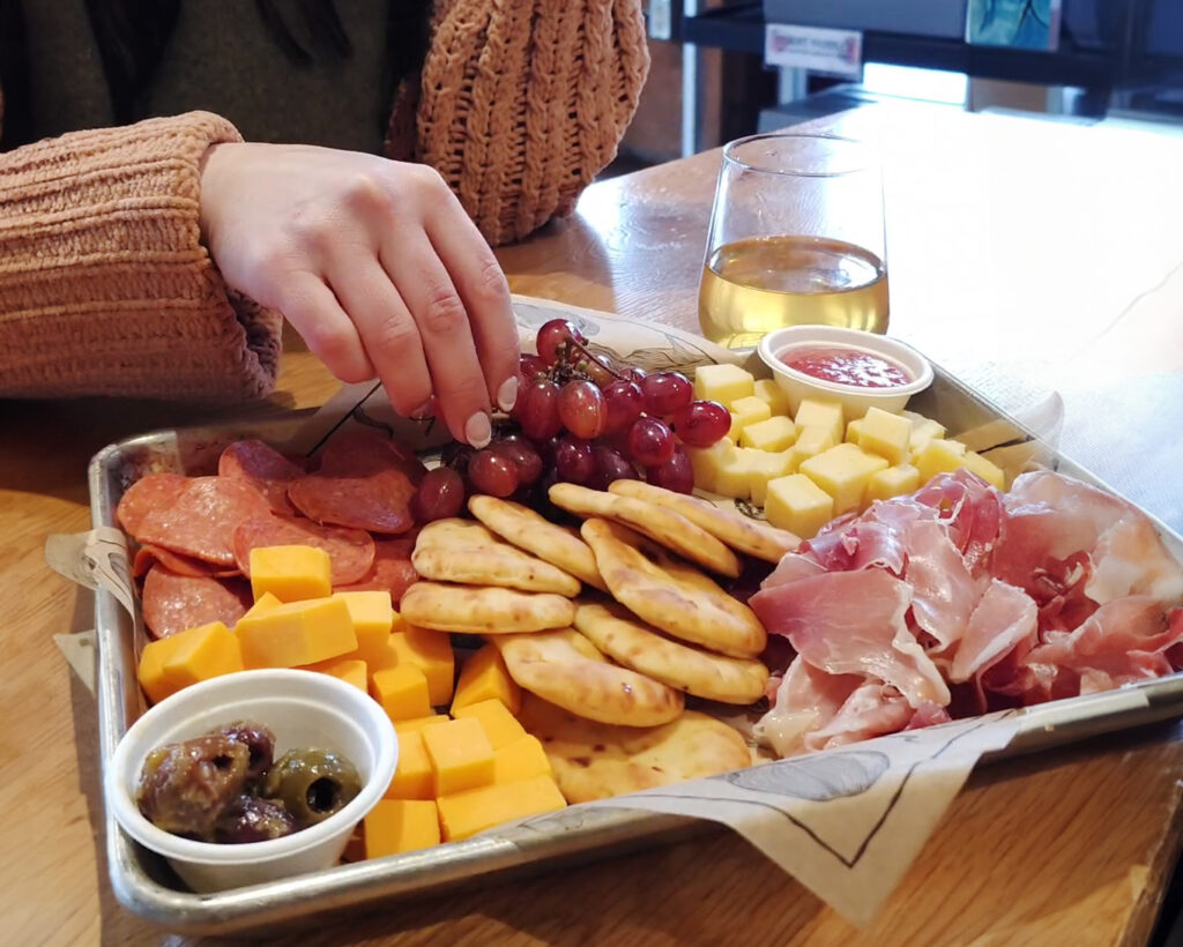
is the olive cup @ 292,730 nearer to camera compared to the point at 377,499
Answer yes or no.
yes

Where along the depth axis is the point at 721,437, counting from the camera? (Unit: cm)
62.2 centimetres

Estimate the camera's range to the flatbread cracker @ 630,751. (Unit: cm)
50.3 centimetres

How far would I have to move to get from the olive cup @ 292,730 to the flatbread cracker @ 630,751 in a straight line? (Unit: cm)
9.9 centimetres

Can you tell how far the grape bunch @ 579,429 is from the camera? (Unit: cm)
58.9 centimetres

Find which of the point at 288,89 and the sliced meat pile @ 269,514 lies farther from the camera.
the point at 288,89

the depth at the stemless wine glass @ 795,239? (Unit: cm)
71.0 centimetres

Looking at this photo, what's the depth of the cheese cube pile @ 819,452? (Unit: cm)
61.7 centimetres

